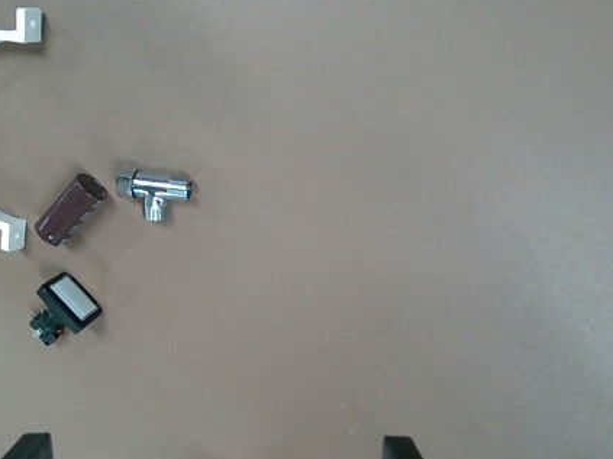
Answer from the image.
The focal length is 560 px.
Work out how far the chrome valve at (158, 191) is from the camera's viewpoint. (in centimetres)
43.5 cm
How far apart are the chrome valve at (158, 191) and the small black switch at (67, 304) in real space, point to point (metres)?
0.127 m
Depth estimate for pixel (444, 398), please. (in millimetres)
462 mm
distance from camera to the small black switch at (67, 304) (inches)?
17.8 in
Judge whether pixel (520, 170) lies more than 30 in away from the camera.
No
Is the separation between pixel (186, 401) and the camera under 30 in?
Yes
